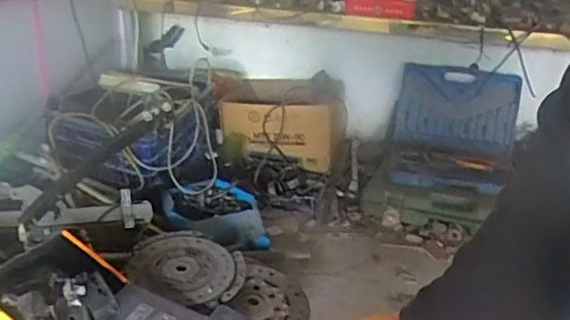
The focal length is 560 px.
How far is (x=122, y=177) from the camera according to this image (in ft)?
4.793

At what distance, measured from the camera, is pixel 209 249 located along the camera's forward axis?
3.931 feet

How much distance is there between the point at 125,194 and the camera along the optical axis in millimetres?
1279

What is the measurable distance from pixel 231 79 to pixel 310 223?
57.0cm

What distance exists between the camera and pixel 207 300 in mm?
1025

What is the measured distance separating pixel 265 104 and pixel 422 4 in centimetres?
58.7

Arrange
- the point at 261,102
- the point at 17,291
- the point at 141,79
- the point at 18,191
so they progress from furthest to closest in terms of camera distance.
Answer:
the point at 261,102, the point at 141,79, the point at 18,191, the point at 17,291

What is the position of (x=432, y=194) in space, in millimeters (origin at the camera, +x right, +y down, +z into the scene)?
(409, 97, 1571)

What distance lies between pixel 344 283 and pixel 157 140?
58.0cm

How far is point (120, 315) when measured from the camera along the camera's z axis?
90.4cm

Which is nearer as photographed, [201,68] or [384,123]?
[201,68]

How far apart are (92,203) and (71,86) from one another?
52.0 centimetres

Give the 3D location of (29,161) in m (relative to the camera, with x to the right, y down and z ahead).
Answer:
(-0.602, 0.003, 1.330)

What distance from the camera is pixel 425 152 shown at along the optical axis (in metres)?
1.702

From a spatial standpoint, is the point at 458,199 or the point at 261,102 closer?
the point at 458,199

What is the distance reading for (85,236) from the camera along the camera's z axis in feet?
3.830

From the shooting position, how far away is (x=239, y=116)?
5.847 ft

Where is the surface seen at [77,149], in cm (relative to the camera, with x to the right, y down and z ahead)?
(-53.0, -2.8, 144.3)

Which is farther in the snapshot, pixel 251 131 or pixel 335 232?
pixel 251 131

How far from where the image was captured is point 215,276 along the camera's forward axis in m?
1.090

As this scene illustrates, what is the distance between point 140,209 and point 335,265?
0.478m

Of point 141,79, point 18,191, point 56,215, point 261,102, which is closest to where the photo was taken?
point 56,215

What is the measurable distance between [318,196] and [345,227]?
15.8 centimetres
